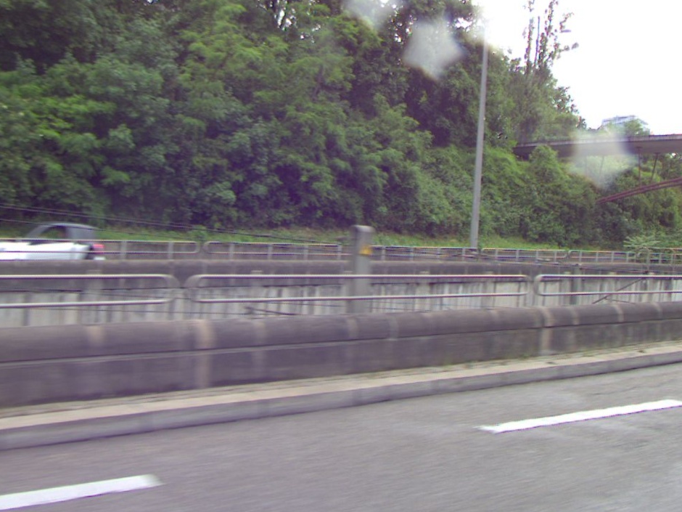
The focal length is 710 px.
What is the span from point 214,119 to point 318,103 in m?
4.60

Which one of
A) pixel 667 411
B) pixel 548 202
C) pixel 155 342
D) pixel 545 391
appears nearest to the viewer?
pixel 155 342

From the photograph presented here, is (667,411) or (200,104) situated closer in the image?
(667,411)

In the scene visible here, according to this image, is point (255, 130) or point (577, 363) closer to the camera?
point (577, 363)

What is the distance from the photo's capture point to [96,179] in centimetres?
2607

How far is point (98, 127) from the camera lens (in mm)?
25399

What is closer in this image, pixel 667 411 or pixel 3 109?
pixel 667 411

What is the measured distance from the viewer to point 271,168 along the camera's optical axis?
98.2 ft

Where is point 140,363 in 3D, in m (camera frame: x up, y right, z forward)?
(-0.91, -1.77, 6.15)

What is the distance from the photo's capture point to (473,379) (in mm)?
8236

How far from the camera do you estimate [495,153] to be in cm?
4446

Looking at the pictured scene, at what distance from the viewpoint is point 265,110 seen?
105 ft

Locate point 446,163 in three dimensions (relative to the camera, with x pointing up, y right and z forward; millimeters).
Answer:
(5353, 6217, 43625)

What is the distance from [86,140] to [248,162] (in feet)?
23.3

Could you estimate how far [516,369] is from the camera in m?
8.75

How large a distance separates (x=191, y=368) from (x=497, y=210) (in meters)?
36.6

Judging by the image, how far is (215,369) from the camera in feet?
21.9

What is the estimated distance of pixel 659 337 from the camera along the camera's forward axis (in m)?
11.7

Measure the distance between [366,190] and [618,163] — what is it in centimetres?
2759

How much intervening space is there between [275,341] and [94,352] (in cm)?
187

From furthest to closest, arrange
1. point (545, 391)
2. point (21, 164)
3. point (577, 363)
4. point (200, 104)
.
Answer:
point (200, 104) → point (21, 164) → point (577, 363) → point (545, 391)

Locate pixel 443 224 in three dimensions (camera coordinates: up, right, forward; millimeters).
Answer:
(1648, 5372, 38867)

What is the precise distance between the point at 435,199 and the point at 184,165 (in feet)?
50.0
